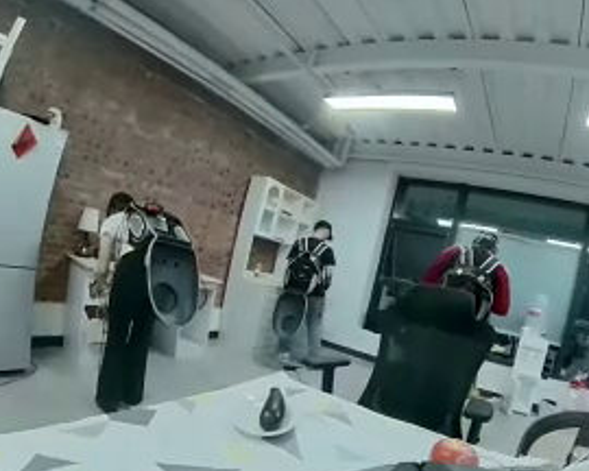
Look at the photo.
Looking at the spot at pixel (563, 406) and the spot at pixel (262, 195), what sits nearer the lens is the spot at pixel (563, 406).
Taking depth into account, the spot at pixel (513, 411) and the spot at pixel (249, 116) are 4.23 m apart.
The 3D distance between the spot at pixel (227, 282) and the spot at pixel (186, 360) comes to 1.15 m.
Checking the spot at pixel (186, 360) against the spot at pixel (249, 116), the one with less depth is the spot at pixel (186, 360).
The camera depth at the spot at pixel (505, 404) is 2.55 m.
A string stretched from the spot at pixel (262, 195) to the spot at pixel (563, 406) would measure 3.92 m.
The spot at pixel (227, 282) lies at roughly 3.81 m from the camera.
From where the picture was taken, the spot at pixel (513, 411) is about 2.41 m away.
